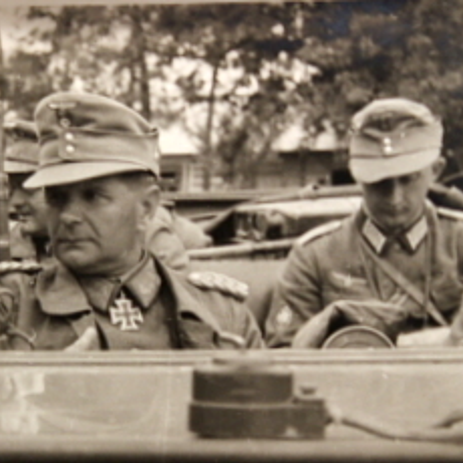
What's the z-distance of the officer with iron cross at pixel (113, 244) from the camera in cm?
That's 240cm.
